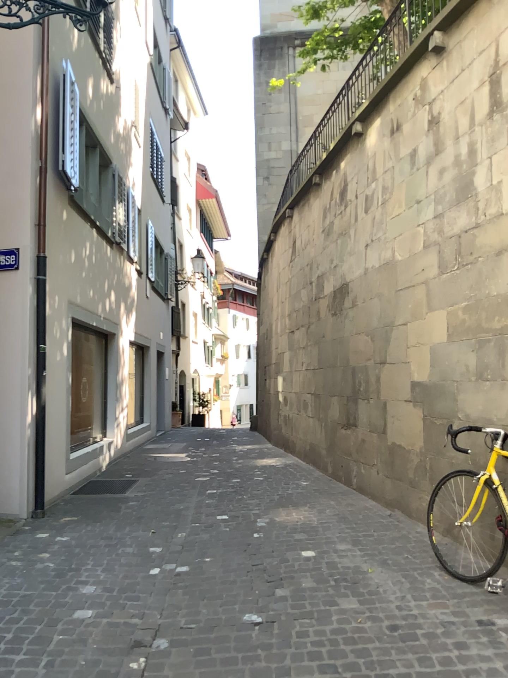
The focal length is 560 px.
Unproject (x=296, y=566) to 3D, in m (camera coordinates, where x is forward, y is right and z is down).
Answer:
(3.81, 0.28, 1.55)

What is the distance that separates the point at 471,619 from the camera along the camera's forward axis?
2.93 meters

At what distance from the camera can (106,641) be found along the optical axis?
2863 mm

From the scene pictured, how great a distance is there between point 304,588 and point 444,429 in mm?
1706

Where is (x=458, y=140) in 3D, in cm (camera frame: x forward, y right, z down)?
(436, 157, -152)

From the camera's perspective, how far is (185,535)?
461 cm

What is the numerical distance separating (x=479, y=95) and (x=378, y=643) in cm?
363

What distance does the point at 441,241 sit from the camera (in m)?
4.50

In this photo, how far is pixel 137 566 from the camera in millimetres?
3885

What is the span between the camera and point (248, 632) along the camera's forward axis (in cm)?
291

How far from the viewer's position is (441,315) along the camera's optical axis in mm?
4430

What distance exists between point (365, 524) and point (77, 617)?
8.07 ft

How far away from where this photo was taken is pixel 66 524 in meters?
4.88

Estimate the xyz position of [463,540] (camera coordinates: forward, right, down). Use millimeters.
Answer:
(3717, 1372, 1339)

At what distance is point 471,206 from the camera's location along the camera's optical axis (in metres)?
4.10
